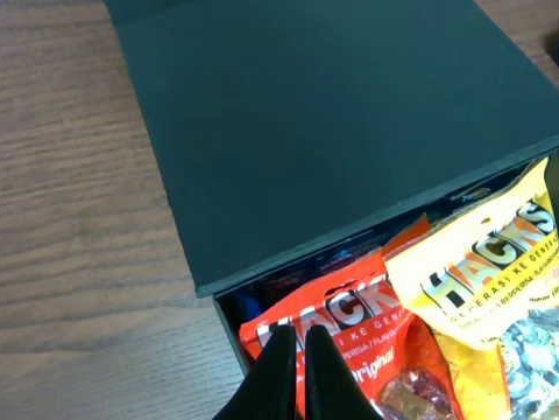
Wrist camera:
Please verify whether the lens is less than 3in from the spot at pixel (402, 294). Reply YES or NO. NO
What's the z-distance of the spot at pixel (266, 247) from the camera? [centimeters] 16cm
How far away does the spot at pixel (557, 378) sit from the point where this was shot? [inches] 8in
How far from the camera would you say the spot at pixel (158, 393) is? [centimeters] 24cm
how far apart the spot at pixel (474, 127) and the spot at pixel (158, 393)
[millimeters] 237mm
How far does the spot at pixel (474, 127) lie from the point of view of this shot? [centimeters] 18cm
